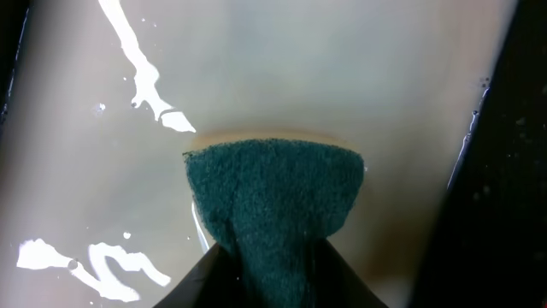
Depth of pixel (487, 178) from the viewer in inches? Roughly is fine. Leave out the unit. 4
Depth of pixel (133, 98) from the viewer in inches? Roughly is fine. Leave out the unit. 4
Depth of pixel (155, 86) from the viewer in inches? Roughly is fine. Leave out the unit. 4
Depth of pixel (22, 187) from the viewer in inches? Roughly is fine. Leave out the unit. 4
